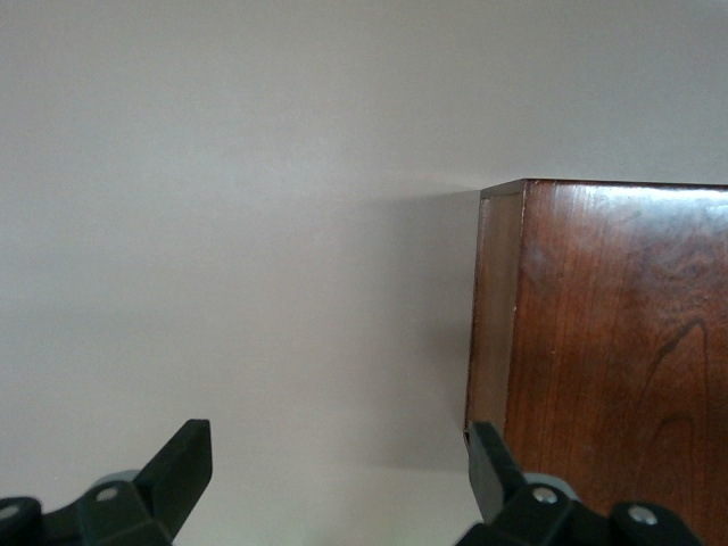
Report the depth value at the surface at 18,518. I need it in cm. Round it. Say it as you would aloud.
ten centimetres

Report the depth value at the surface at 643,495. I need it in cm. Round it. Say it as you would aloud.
forty-one centimetres

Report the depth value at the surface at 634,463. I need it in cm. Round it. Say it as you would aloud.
forty centimetres

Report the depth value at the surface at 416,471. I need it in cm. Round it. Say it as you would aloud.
sixty-five centimetres

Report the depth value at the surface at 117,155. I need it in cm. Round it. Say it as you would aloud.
sixty-one centimetres

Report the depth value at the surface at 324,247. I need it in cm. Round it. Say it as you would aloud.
sixty-one centimetres

